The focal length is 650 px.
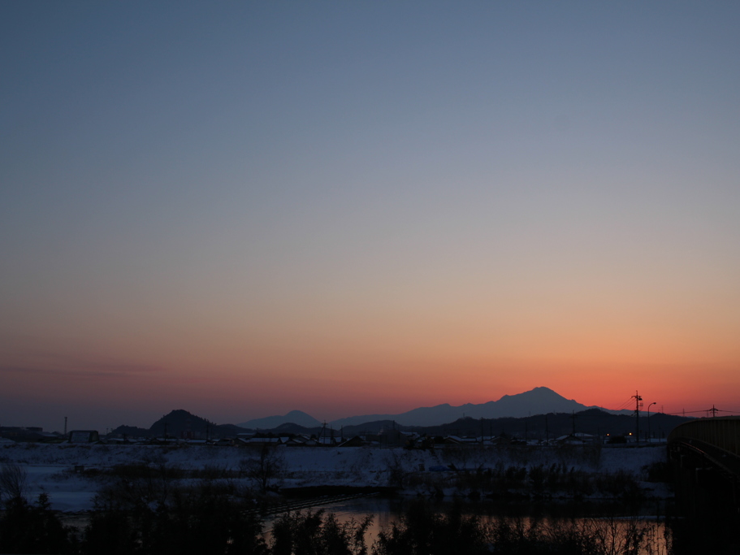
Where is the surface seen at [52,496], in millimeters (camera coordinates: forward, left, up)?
(53878, 26118, -18106)

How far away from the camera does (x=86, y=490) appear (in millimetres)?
61954

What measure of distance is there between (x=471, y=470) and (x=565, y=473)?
541 inches

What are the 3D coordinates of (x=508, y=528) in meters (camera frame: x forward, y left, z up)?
(23.60, -5.08, -9.20)

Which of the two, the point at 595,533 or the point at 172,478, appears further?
the point at 172,478

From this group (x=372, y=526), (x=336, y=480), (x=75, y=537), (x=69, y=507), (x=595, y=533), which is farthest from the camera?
(x=336, y=480)

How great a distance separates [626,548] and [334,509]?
116ft

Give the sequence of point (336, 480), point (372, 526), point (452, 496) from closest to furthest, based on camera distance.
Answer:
point (372, 526)
point (452, 496)
point (336, 480)

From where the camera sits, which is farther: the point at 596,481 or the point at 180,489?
the point at 596,481

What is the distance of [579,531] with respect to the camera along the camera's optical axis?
32410 mm

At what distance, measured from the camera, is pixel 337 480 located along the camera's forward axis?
74.7 m

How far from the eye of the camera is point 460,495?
2450 inches

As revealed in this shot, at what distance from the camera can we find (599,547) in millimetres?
22756

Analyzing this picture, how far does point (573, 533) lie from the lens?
80.7 feet

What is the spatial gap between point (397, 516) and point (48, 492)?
1277 inches

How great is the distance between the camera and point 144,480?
55.7m

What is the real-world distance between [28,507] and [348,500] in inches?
1524

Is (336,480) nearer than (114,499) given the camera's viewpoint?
No

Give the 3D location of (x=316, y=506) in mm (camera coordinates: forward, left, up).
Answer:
(54828, 4512, -19395)

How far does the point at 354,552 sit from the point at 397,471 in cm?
4986

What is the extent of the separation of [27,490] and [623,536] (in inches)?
1885

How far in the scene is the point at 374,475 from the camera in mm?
76727

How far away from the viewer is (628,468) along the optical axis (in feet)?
248
